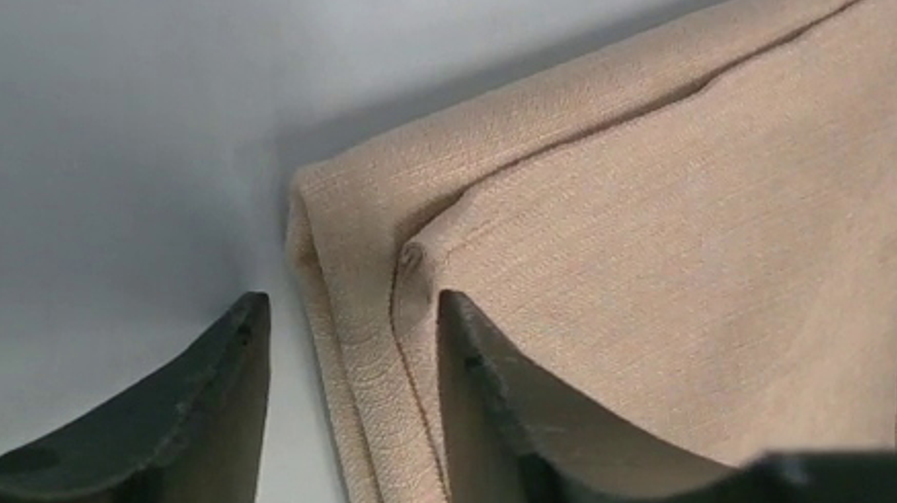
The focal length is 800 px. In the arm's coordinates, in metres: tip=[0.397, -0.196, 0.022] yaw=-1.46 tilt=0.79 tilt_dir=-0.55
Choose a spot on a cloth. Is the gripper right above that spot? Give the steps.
Cloth: pixel (688, 214)
Going straight down, the gripper lands at: (338, 298)
Gap right in the image ≈ 0.103 m
Gap up in the image ≈ 0.000 m
Image right, in the arm's axes = (cos(yaw), sin(yaw)) = (cos(-1.46), sin(-1.46)) = (0.111, -0.994)
Image up, in the arm's axes = (-sin(yaw), cos(yaw)) = (0.994, 0.111)
Move = gap right × image right + gap up × image up = 0.103 × (0.111, -0.994) + 0.000 × (0.994, 0.111) = (0.011, -0.102) m
Target = tip + move = (0.397, -0.196) + (0.011, -0.102) = (0.408, -0.298) m
Distance to move = √(0.011² + (-0.102)²) = 0.103 m
Lined up (within 0.02 m)? 0.103 ≥ 0.02, so no
